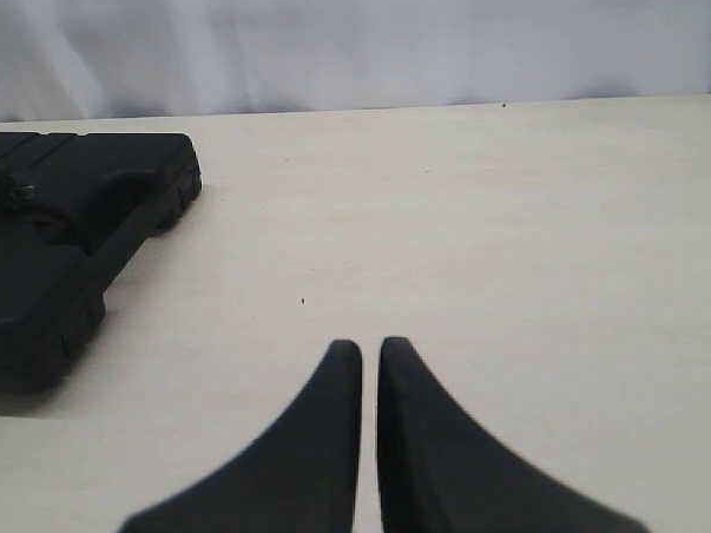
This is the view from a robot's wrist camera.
Query: Depth-wise, which is further back, the point at (211, 269) or the point at (241, 415)? Reply in plain English.
Result: Given the point at (211, 269) and the point at (241, 415), the farther one from the lens is the point at (211, 269).
Query: Depth-wise, which is further back, the point at (632, 353) or the point at (644, 438)? Reply in plain English.
Result: Given the point at (632, 353) and the point at (644, 438), the farther one from the lens is the point at (632, 353).
Query: Depth-wise, which is further back, the point at (151, 433) or the point at (155, 268)? Reply in plain English.
Result: Given the point at (151, 433) and the point at (155, 268), the farther one from the lens is the point at (155, 268).
Query: Depth to the point at (659, 280), please. Reply in plain English.
Result: The point at (659, 280) sits 41.3 cm from the camera.
